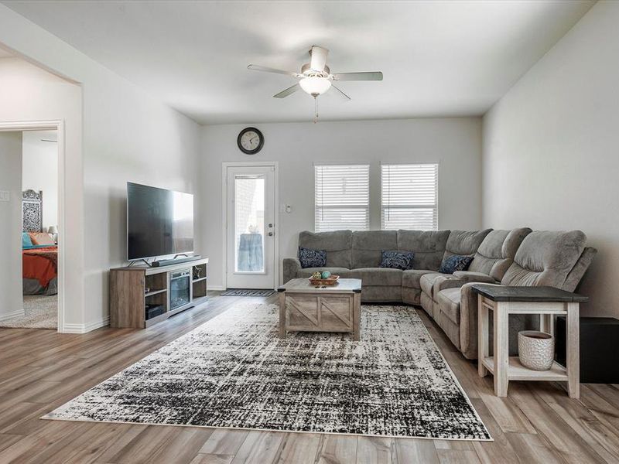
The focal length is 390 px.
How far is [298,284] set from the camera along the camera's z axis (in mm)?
3864

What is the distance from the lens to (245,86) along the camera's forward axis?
4.75 metres

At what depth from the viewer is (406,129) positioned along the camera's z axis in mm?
6177

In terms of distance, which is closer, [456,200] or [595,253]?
[595,253]

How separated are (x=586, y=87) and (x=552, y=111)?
0.59 metres

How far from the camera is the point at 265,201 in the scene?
6.54 m

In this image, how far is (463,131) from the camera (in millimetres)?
6064

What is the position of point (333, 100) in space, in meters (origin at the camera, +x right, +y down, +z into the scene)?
(0.33, -1.75, 5.26)

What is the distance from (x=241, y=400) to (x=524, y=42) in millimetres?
3787

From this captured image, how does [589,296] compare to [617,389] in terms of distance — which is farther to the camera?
[589,296]

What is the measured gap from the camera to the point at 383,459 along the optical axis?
170 cm

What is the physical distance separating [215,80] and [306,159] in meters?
2.16

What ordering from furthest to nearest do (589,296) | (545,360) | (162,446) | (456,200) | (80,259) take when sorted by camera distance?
(456,200) > (80,259) > (589,296) > (545,360) > (162,446)

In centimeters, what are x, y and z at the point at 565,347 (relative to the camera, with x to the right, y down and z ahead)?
(166, 75, 250)

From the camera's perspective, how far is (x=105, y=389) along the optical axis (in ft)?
8.21

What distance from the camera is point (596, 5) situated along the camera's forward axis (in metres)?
2.88

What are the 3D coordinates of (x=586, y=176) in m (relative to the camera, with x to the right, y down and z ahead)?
(2.19, -0.44, 3.05)

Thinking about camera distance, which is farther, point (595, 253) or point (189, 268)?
point (189, 268)

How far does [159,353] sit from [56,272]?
404 centimetres

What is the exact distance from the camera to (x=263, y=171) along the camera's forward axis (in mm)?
6534

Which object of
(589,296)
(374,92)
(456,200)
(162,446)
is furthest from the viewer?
(456,200)

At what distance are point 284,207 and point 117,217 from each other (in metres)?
2.63

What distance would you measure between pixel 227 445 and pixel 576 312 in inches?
81.5
